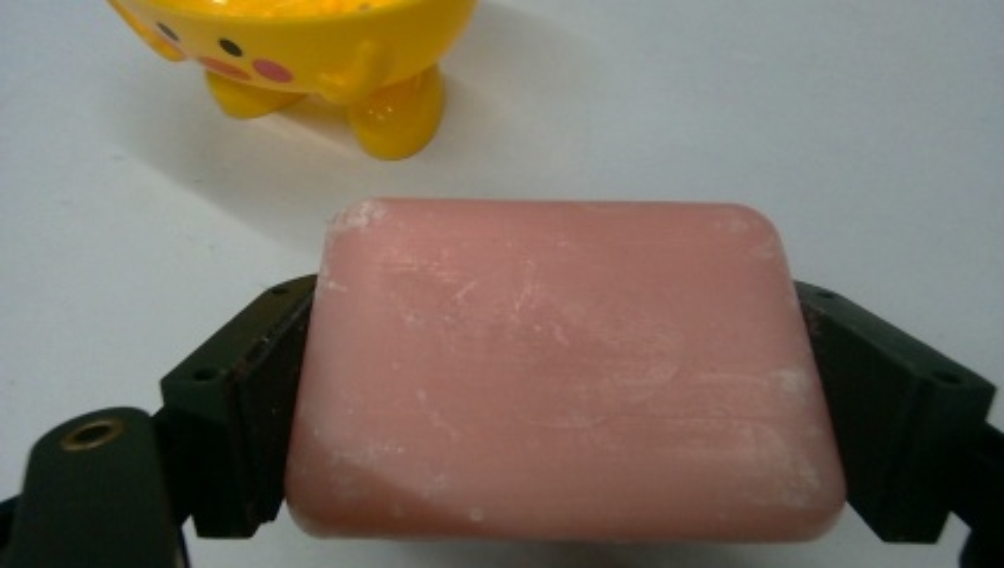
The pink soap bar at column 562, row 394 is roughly 49 millimeters across.
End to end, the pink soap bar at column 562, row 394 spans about 73 millimeters.
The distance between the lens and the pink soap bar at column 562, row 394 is 71 millimeters.
